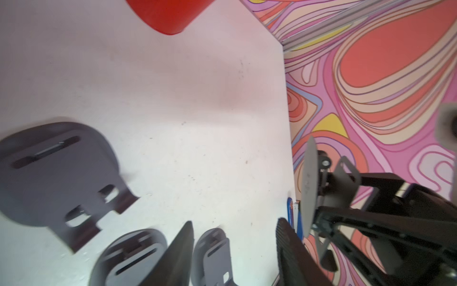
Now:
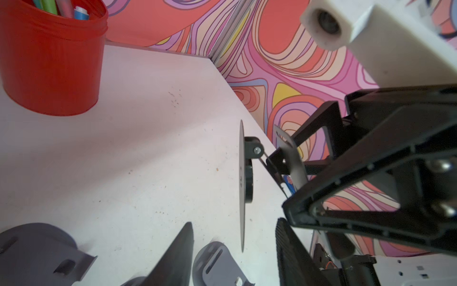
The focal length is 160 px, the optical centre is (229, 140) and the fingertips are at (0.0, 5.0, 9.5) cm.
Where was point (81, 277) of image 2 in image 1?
[122, 211]
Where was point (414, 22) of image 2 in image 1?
out of view
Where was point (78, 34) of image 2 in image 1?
out of view
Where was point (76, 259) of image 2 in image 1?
[119, 188]
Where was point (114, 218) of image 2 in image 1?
[156, 162]
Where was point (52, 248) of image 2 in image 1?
[104, 167]
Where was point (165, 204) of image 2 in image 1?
[198, 171]
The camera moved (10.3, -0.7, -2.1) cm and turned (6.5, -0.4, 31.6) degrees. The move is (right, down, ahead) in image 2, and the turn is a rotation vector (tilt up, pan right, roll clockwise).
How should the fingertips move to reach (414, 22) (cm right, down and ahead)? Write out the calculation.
In image 1: out of view, so can't triangulate
Depth: about 7.9 cm
Right of the camera: about 9.2 cm
Down from the camera: about -5.5 cm
Offset = (right, down, depth) - fingertips = (9.2, -5.5, 7.9) - (0.0, 5.0, 9.5) = (9.2, -10.5, -1.6) cm
If I closed now, would that point be between the fingertips? no
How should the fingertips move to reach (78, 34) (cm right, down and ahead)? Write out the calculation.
In image 1: out of view, so can't triangulate
Depth: about 18.4 cm
Right of the camera: about -17.5 cm
Down from the camera: about -11.4 cm
Offset = (right, down, depth) - fingertips = (-17.5, -11.4, 18.4) - (0.0, 5.0, 9.5) = (-17.5, -16.4, 8.9) cm
If I closed now, would that point be between the fingertips? no
